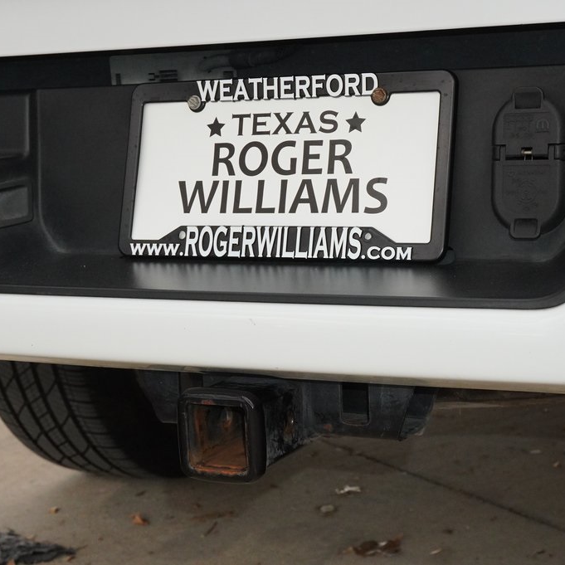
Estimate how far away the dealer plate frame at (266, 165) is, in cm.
106.2
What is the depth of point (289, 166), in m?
1.05
